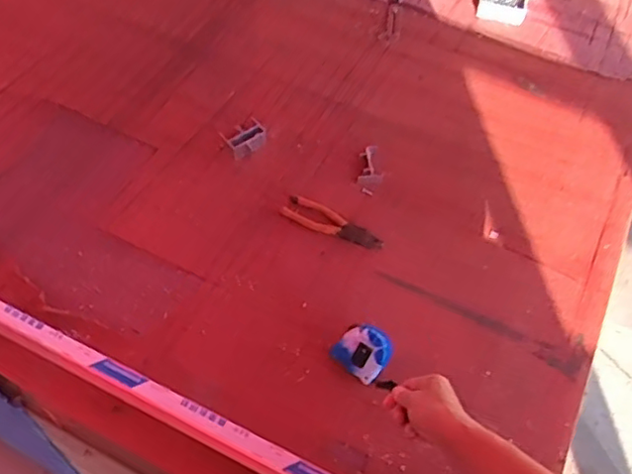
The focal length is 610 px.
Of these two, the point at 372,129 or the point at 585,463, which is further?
the point at 585,463

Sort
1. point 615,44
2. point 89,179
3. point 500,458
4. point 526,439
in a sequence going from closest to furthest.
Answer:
point 500,458 → point 526,439 → point 89,179 → point 615,44

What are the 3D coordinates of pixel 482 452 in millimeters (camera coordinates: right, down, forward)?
(159, 205, 585)

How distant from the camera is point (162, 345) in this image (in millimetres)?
870

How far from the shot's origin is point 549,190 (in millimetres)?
1009

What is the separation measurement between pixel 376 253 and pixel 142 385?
1.311ft

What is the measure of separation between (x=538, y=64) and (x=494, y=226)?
1.209 feet

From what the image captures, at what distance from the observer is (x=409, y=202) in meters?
1.018

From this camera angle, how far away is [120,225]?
976 mm

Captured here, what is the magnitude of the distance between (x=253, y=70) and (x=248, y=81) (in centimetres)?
3.4

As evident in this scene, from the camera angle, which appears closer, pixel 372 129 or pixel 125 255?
pixel 125 255

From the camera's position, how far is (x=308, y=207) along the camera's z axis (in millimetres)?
1007

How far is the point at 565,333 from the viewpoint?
876 mm

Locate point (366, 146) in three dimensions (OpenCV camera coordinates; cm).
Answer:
(8.8, -15.9, 108.0)

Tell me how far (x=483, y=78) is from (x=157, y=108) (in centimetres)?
61.1

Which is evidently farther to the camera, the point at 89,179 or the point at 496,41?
the point at 496,41

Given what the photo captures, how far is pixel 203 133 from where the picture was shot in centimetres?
107.3

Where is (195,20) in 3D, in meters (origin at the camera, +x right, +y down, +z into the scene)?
(-0.251, -0.451, 1.280)

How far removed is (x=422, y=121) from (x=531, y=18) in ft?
1.030

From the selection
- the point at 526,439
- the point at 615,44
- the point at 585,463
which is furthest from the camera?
the point at 585,463

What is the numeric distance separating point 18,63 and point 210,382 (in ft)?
2.386

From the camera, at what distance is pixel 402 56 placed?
120.7 cm

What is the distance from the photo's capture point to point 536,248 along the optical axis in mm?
963
